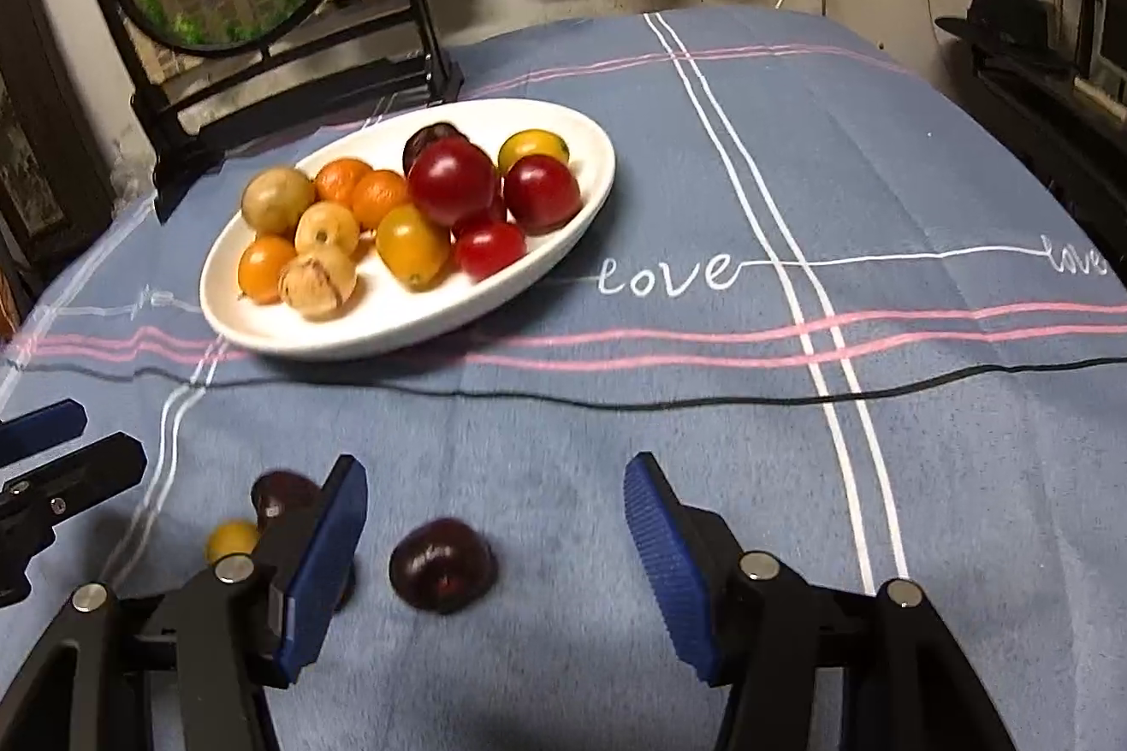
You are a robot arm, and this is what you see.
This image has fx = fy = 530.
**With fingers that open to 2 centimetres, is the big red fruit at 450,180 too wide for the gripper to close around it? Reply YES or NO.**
YES

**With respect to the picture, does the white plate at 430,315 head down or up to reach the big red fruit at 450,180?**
Up

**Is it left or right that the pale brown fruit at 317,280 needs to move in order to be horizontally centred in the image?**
Right

